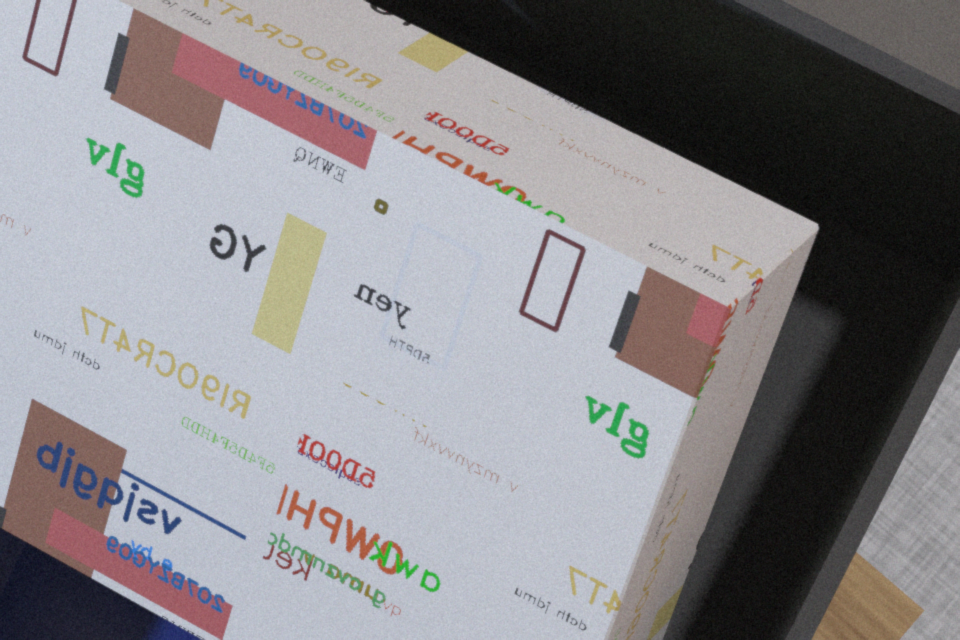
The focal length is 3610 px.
Input: Which lies at the greater depth: pixel x=33, y=442 or pixel x=885, y=11?
Output: Pixel x=885, y=11.
Input: Pixel x=179, y=634 — depth?
Output: Approx. 1.074 metres.
Input: Tell me how far into the scene pixel x=7, y=554 sits, measured from the camera.
Output: Approx. 1.092 metres.
Input: If you stretched a string from pixel x=325, y=464 straight to pixel x=796, y=95, how long would it be?
Output: Approx. 0.197 metres.
Input: Find the real distance, not the image one, between pixel x=885, y=11 and pixel x=33, y=442.
Output: Approx. 0.928 metres.
